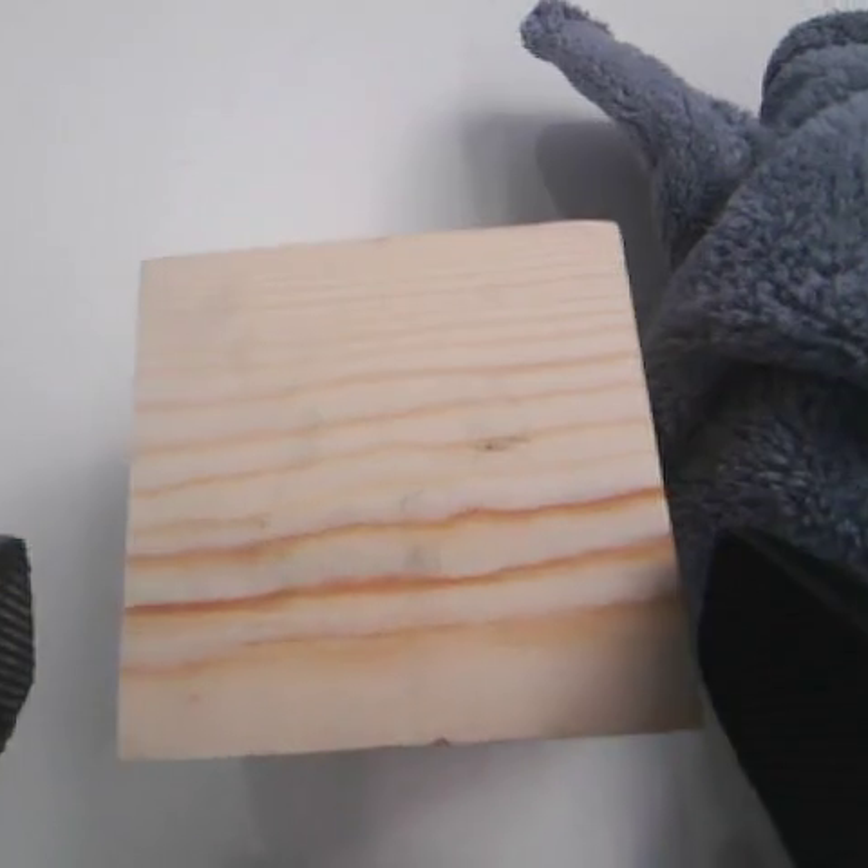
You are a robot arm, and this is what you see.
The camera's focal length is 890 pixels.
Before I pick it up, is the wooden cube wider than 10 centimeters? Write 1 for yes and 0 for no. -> 0
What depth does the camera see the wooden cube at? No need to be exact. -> 13 centimeters
